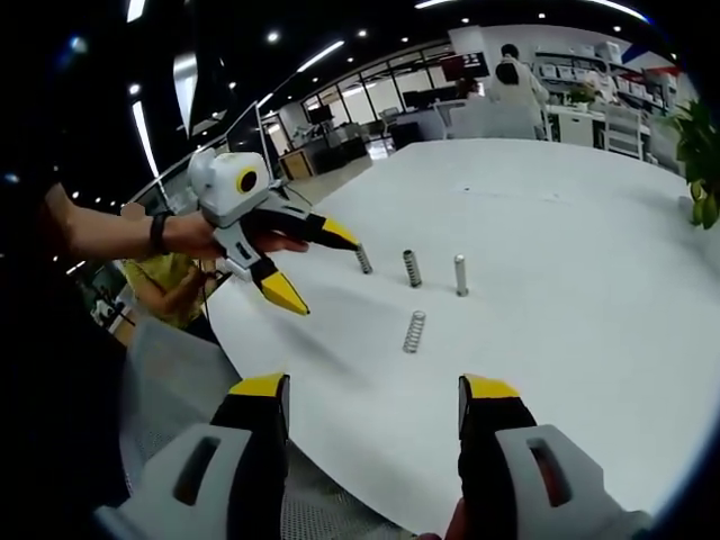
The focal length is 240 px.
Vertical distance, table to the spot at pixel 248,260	15.8cm
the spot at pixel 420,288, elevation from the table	0.0cm
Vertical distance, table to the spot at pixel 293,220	15.4cm
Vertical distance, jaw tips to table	11.5cm
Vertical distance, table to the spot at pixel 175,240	20.9cm
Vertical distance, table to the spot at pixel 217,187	23.3cm
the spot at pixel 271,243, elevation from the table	14.1cm
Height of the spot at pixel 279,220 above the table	16.0cm
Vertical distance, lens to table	23.7cm
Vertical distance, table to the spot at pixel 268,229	15.6cm
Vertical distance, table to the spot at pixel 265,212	17.7cm
